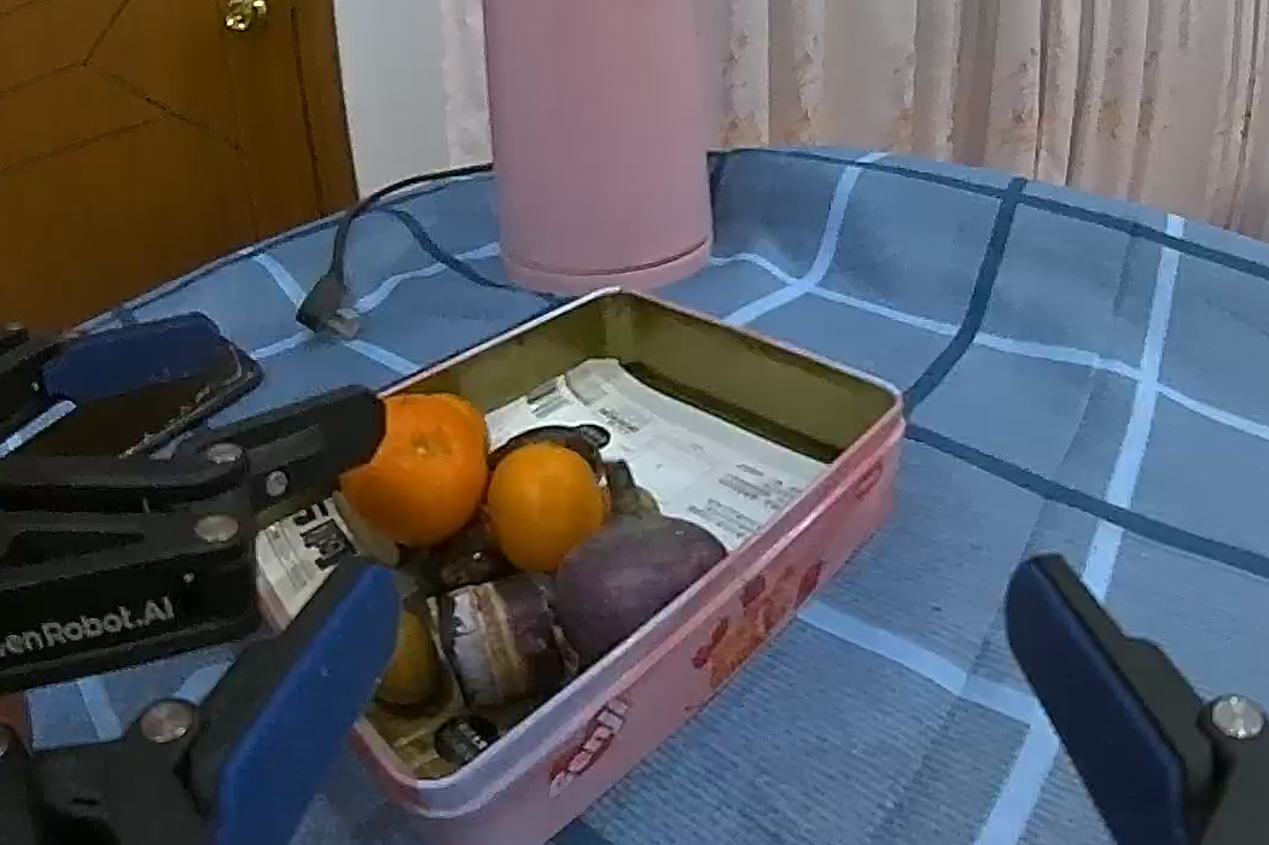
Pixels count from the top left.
What is the longest measurement of the purple fruit at (629, 570)? Answer in inches. Return JSON.
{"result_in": 1.7}
Work out how far the purple fruit at (629, 570) is from the camera's viewpoint. Answer in inches. Return JSON.
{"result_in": 7.1}
